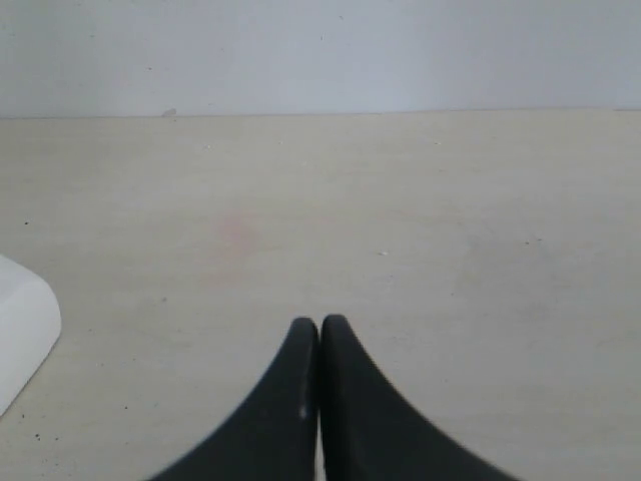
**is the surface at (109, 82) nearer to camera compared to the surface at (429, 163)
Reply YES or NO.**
NO

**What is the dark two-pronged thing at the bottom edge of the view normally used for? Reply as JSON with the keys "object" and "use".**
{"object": "gripper fingers", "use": "grasping and holding objects"}

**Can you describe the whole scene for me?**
The view shows a mostly empty, pale beige surface with small specks and a faint reddish patch, and a plain light-coloured area beyond its far edge. Two dark gripper fingers reach in from the bottom, close together. Part of a smooth white object with a rounded corner is visible at the left edge.

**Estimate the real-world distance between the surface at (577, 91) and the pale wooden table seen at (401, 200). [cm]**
32.2 centimeters

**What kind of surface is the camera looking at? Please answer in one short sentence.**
It is a flat, pale beige surface with a few small specks and marks on it.

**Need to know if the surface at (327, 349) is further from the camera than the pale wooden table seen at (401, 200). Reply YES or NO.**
NO

